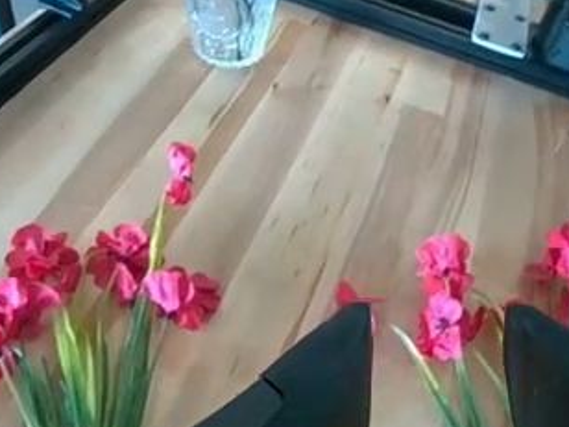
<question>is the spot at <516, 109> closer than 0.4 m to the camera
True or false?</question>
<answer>False.</answer>
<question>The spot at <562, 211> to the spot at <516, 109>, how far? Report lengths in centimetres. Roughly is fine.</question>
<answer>I'd say 12 cm.</answer>
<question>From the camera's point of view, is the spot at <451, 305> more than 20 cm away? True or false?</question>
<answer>True.</answer>
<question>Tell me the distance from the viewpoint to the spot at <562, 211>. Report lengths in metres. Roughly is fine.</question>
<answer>Roughly 0.42 m.</answer>
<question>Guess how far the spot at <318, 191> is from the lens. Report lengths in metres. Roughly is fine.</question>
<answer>Roughly 0.40 m.</answer>
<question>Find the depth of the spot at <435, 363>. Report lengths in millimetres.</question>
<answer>Close to 326 mm.</answer>
